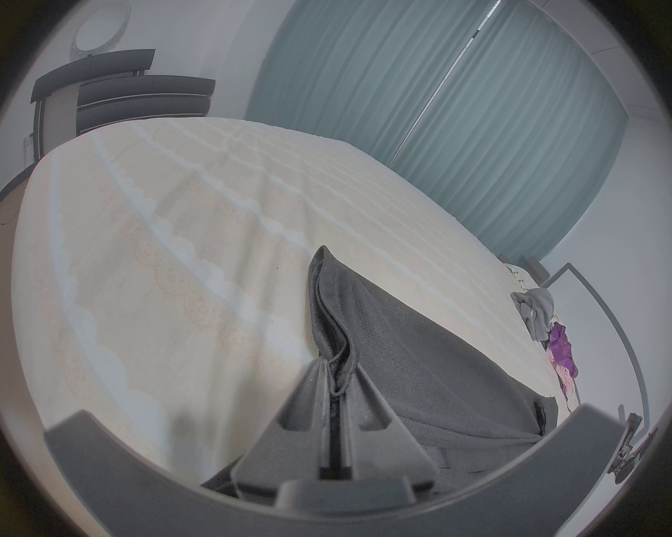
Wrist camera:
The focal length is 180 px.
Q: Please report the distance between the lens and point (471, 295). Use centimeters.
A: Around 27.3 centimetres.
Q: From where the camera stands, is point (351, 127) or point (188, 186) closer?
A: Point (188, 186).
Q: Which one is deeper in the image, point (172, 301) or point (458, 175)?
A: Point (458, 175).
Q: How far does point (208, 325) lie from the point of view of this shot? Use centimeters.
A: Around 8.0 centimetres.
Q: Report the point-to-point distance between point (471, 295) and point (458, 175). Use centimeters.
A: Around 137.3 centimetres.
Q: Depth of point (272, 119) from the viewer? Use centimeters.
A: Around 141.7 centimetres.
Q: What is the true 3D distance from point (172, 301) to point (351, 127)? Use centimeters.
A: Around 168.4 centimetres.
